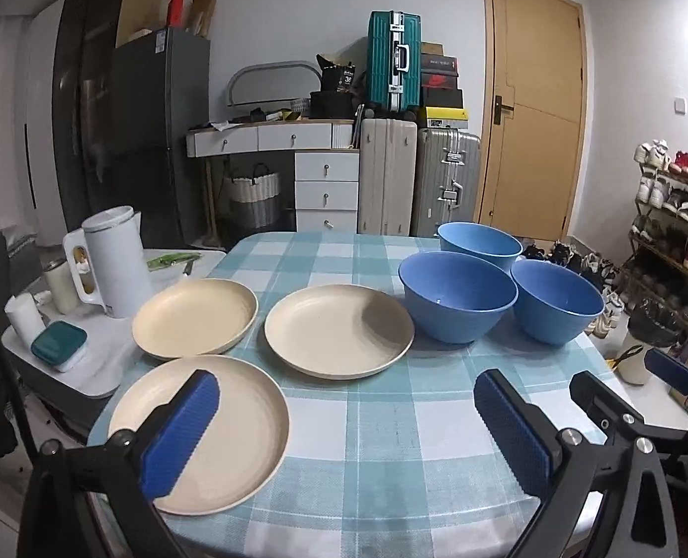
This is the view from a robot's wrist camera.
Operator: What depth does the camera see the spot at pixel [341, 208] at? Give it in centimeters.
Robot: 167.9 cm.
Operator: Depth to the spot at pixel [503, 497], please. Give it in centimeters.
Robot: 20.0 cm.
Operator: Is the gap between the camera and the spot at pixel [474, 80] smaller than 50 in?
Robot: No.
